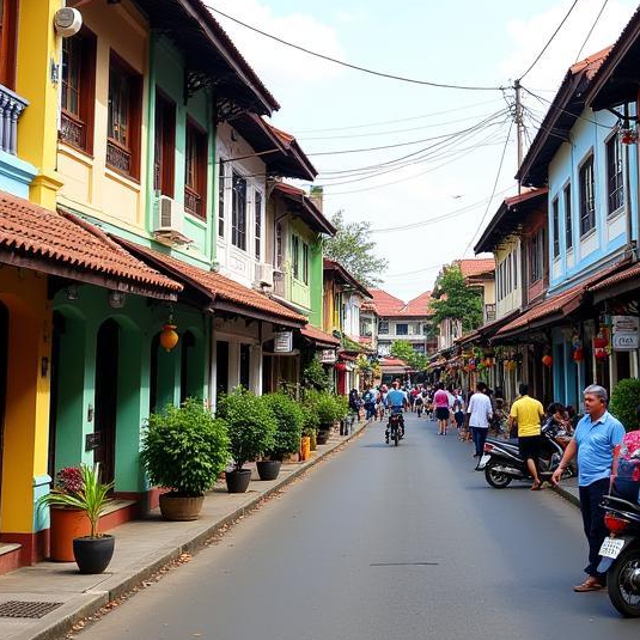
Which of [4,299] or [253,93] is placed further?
[253,93]

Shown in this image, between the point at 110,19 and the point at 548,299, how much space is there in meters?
17.4

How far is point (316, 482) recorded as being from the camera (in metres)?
21.0

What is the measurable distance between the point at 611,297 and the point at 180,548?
23.9 ft

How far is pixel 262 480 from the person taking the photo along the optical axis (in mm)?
20406

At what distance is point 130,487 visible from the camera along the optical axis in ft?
49.1

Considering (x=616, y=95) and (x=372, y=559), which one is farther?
(x=616, y=95)

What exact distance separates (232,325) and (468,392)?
3826 cm

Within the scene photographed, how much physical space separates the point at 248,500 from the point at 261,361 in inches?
362

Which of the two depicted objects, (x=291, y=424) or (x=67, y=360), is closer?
(x=67, y=360)

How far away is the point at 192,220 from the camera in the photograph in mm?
18484

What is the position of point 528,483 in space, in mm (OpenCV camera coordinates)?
(4081, 3195, 20434)

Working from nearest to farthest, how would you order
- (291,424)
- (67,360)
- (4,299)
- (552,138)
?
(4,299) → (67,360) → (291,424) → (552,138)

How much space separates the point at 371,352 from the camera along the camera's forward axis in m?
74.2

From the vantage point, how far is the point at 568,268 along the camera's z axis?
26.6 meters

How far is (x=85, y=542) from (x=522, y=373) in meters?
31.2

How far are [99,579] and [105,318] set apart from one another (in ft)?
14.1

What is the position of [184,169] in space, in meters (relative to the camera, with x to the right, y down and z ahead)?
(-2.35, -2.64, 18.17)

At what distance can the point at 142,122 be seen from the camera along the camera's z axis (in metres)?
15.3

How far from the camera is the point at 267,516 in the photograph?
15675 millimetres

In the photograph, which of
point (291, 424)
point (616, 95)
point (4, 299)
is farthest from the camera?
point (291, 424)

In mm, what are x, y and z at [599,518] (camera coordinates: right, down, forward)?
(2586, 1828, 9617)

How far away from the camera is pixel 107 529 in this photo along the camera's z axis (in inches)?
524
